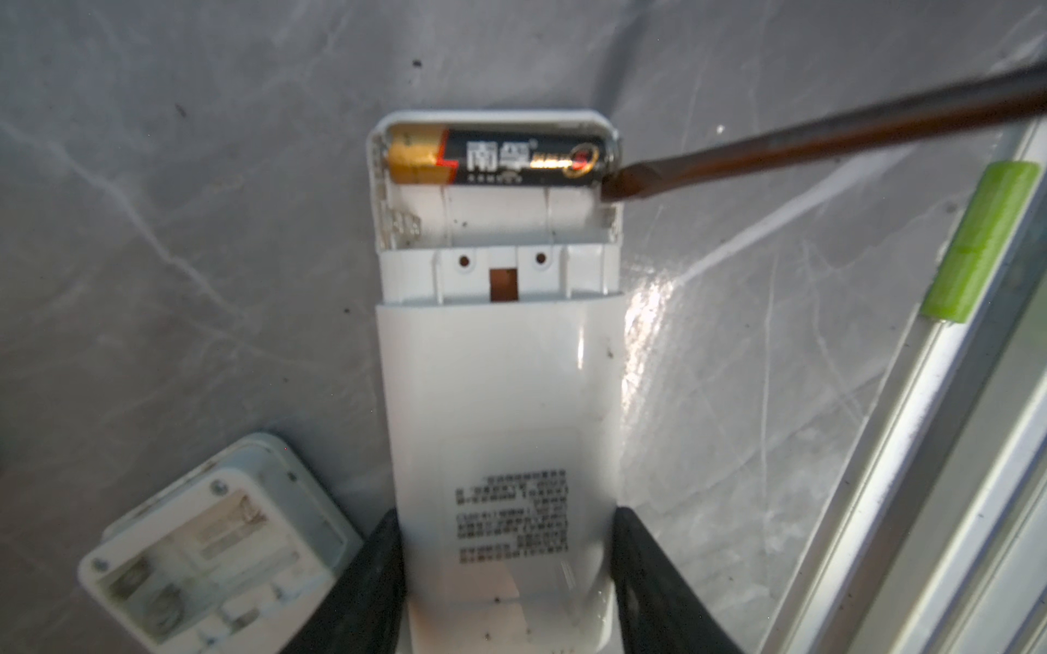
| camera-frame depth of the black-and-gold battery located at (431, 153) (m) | 0.071 |
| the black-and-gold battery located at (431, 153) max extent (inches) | 1.7 |
